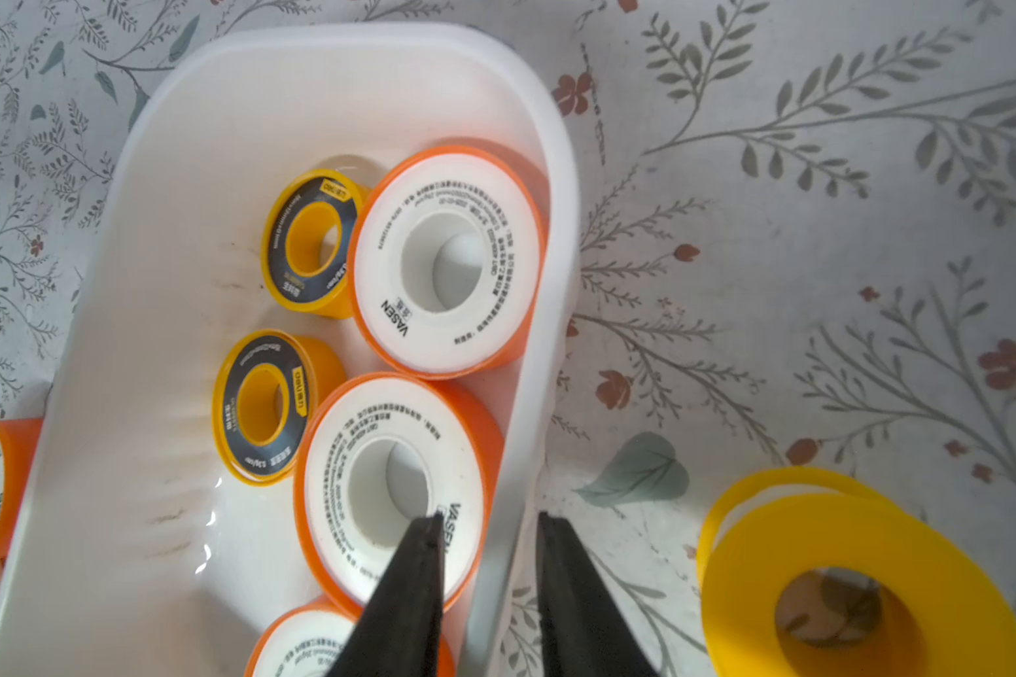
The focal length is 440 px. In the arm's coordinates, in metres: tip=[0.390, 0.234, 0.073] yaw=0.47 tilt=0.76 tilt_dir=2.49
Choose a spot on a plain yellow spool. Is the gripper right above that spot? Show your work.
Plain yellow spool: pixel (945, 645)
Where the gripper would land: (489, 545)
Offset right in the image ≈ 0.087 m
Offset up in the image ≈ -0.016 m
Image right, in the arm's axes = (cos(yaw), sin(yaw)) = (cos(0.47), sin(0.47)) = (0.892, 0.453)
Image up, in the arm's axes = (-sin(yaw), cos(yaw)) = (-0.453, 0.892)
Move = offset right × image right + offset up × image up = 0.087 × (0.892, 0.453) + (-0.016) × (-0.453, 0.892) = (0.085, 0.025) m
New position = tip + move = (0.390, 0.234) + (0.085, 0.025) = (0.475, 0.259) m
Distance to move = √(0.085² + 0.025²) = 0.089 m
Lined up (within 0.02 m)? 0.089 ≥ 0.02, so no
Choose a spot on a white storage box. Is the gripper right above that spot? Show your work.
White storage box: pixel (155, 566)
Where the gripper would land: (489, 545)
Offset right in the image ≈ -0.163 m
Offset up in the image ≈ -0.036 m
Image right, in the arm's axes = (cos(yaw), sin(yaw)) = (cos(0.47), sin(0.47)) = (0.892, 0.453)
Image up, in the arm's axes = (-sin(yaw), cos(yaw)) = (-0.453, 0.892)
Move = offset right × image right + offset up × image up = -0.163 × (0.892, 0.453) + (-0.036) × (-0.453, 0.892) = (-0.129, -0.106) m
New position = tip + move = (0.390, 0.234) + (-0.129, -0.106) = (0.261, 0.128) m
Distance to move = √((-0.129)² + (-0.106)²) = 0.167 m
Lined up (within 0.02 m)? 0.167 ≥ 0.02, so no
